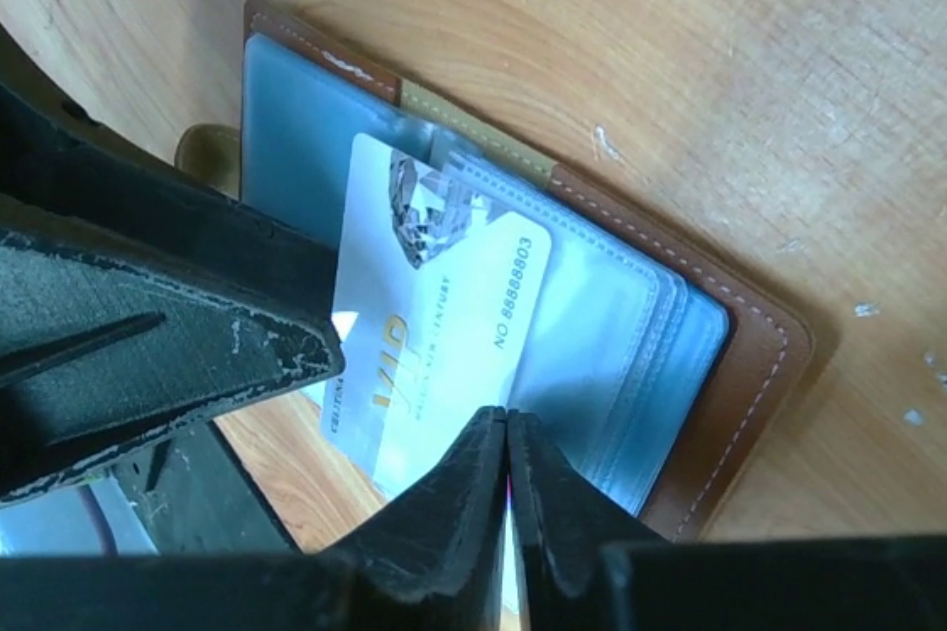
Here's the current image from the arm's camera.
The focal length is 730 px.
**Going 1.1 centimeters along the direction the fingers point: short of the pocketed card at pixel column 438, row 274 still?**
yes

**i need the depth for the card holder at pixel column 761, row 357
(in cm) Just the number.**
11.9

**lateral delta fingertips to the pocketed card at pixel column 438, row 274
(in cm) Just the number. Use signs: + is right.**
-1.1

**How far do I shift left or right to line up with the card holder at pixel column 761, row 357 in cm? Just the number. Count right as positive.**
4.6

